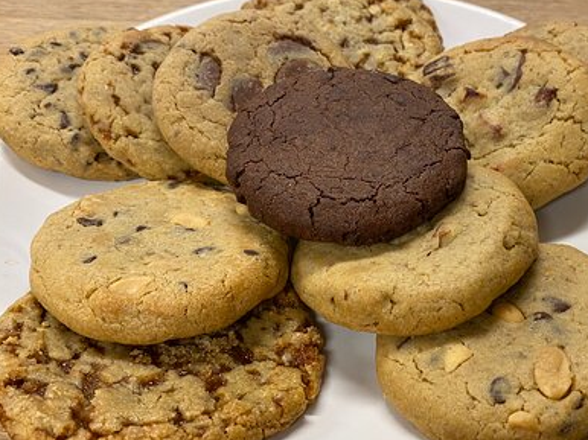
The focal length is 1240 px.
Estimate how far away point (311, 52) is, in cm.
48.8
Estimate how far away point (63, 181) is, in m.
0.487
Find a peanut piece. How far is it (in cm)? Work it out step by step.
Position in the image: (553, 372)
Edge pixels: (549, 347), (556, 399)
Apparent size = √((556 − 549)² + (399 − 347)²) = 52 px
Real size ≈ 1.7 cm
Distance = focal length × real size ÷ apparent size = 1240 × 1.7 ÷ 52 = 40.5 cm
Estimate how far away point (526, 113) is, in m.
0.466
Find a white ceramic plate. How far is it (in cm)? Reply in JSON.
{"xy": [348, 390], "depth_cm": 42.2}
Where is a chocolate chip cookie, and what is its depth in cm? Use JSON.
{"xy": [150, 388], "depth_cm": 40.6}
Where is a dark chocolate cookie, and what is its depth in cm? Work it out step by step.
Position in the image: (346, 157)
Edge pixels: (230, 157), (468, 154)
Apparent size = √((468 − 230)² + (157 − 154)²) = 238 px
Real size ≈ 8.2 cm
Distance = focal length × real size ÷ apparent size = 1240 × 8.2 ÷ 238 = 42.7 cm
